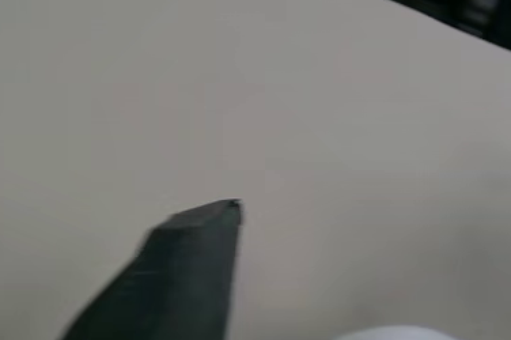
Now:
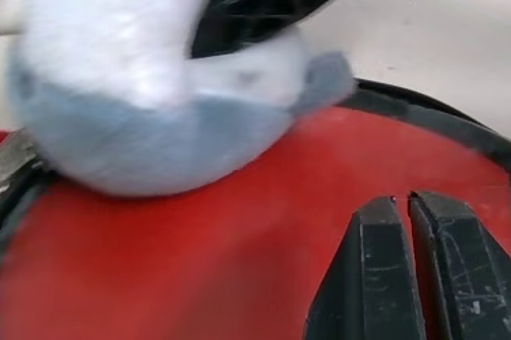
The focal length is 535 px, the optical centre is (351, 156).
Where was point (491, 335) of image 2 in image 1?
on the gripper
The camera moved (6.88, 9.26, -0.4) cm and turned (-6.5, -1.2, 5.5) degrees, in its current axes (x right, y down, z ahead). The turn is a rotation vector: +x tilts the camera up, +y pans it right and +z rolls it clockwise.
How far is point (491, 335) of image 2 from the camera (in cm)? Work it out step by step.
Same point in image 1: it moves with the camera, so can't triangulate
Depth by eye: about 6.2 cm
